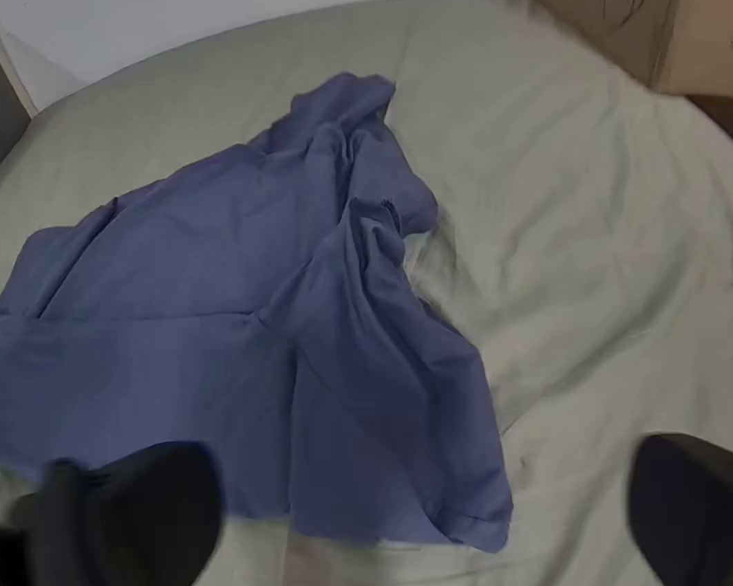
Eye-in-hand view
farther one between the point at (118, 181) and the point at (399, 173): point at (118, 181)
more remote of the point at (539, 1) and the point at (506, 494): point at (539, 1)
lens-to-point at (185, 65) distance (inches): 27.3
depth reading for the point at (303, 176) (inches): 14.0
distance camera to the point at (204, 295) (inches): 12.7
